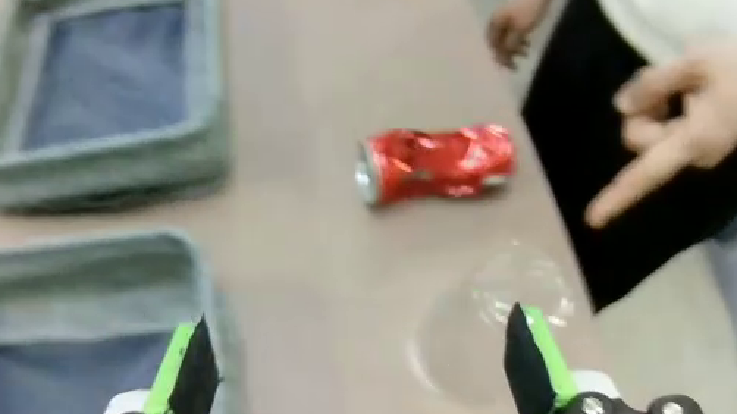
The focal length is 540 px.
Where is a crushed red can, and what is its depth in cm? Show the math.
Location: (405, 163)
Edges: (356, 170), (514, 155)
Size in the image = √((514 - 356)² + (170 - 155)²) = 159 px
Real size ≈ 12.8 cm
Distance = focal length × real size / size in the image = 540 × 12.8 / 159 = 43.5 cm
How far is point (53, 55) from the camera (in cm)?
50.1
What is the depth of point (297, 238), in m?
0.411
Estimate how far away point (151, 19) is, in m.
0.535
